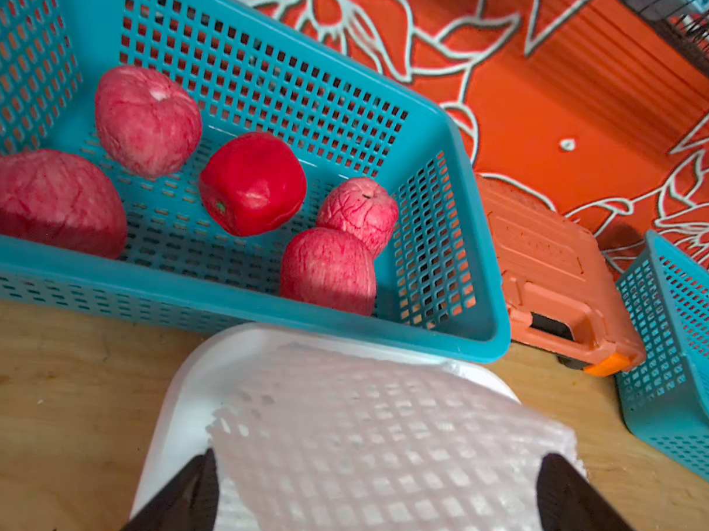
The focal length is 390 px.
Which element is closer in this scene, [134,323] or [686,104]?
[134,323]

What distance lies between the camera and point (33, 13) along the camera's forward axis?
0.26m

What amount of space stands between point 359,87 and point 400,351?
24.3cm

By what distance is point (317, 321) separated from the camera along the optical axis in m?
0.20

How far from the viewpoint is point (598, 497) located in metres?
0.07

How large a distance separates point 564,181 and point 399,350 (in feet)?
1.25

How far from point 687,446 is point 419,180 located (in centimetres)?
37.8

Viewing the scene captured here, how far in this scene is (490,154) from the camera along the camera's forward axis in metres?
0.46

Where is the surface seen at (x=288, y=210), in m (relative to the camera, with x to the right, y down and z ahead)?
(-0.050, -0.041, 0.309)

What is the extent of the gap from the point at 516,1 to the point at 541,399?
35.7 cm

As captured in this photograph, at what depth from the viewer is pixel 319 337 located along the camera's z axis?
213 millimetres

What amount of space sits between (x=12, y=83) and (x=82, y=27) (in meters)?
0.09

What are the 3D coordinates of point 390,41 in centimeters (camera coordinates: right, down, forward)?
(3.6, -20.1, 36.9)

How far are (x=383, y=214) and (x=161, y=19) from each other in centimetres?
23.1

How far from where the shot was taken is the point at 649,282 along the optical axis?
1.484 feet

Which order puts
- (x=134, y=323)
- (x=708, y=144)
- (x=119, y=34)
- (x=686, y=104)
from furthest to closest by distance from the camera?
1. (x=708, y=144)
2. (x=686, y=104)
3. (x=119, y=34)
4. (x=134, y=323)

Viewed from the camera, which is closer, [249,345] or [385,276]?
[249,345]

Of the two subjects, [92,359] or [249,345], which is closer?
[249,345]

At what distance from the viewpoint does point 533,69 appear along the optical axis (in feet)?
1.25

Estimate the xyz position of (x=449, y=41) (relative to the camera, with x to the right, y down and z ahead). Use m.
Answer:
(0.093, -0.202, 0.366)

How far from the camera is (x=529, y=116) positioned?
420mm

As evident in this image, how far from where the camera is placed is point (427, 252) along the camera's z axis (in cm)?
34.9

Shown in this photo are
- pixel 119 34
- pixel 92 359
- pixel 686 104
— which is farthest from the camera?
pixel 686 104
